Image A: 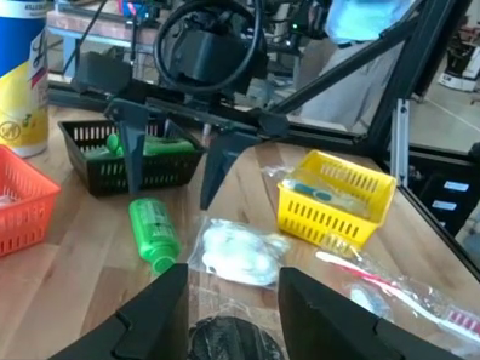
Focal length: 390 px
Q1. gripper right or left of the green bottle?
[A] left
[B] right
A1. [B] right

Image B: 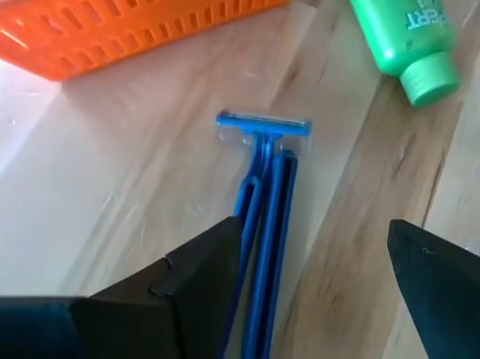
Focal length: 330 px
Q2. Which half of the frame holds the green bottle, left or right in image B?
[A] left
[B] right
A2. [B] right

